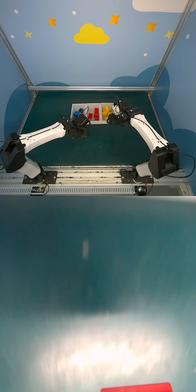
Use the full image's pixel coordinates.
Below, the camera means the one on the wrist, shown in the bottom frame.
how far apart point x=68, y=337 and the dark green worktop at x=11, y=280
About 6.9 centimeters
Say whether the dark green worktop at x=11, y=280 is located less than 30 centimeters from the camera that shot this.
Yep
Camera distance of point x=87, y=267?
About 16.9 centimeters
Estimate depth: point x=27, y=377.
About 18.3 centimeters
How far back from the lens is point x=84, y=219?
About 16.3 centimeters
Point x=49, y=384: less than 8 centimeters from camera?
Nope
Depth of point x=68, y=337 from the viewer?
About 17.8 centimeters
